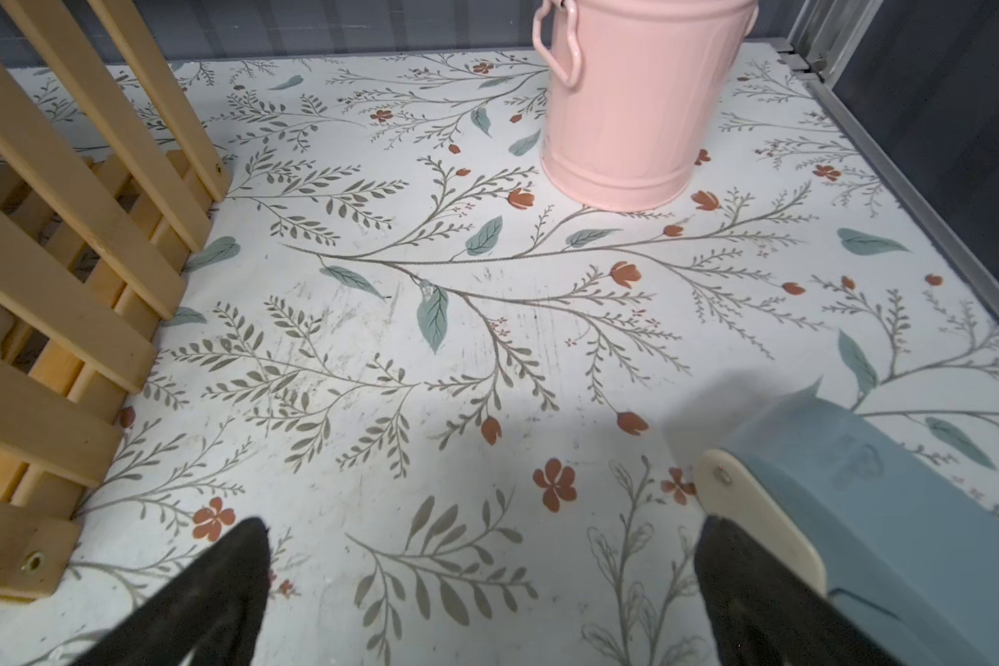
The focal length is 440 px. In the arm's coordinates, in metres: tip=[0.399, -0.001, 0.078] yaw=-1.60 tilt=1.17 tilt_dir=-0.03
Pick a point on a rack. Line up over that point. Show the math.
Rack: pixel (16, 249)
Where the gripper would land: (496, 600)
Error right in the picture ≈ -0.157 m
Error up in the picture ≈ 0.079 m
Picture right, in the arm's axes = (cos(yaw), sin(yaw)) = (cos(-1.60), sin(-1.60)) = (-0.029, -1.000)
Picture up, in the arm's axes = (-sin(yaw), cos(yaw)) = (1.000, -0.029)
Move = error right × picture right + error up × picture up = -0.157 × (-0.029, -1.000) + 0.079 × (1.000, -0.029) = (0.084, 0.155) m
New position = tip + move = (0.399, -0.001) + (0.084, 0.155) = (0.483, 0.154) m
Length of the move = √(0.084² + 0.155²) = 0.176 m
Lined up already (within 0.02 m)? 0.176 ≥ 0.02, so no
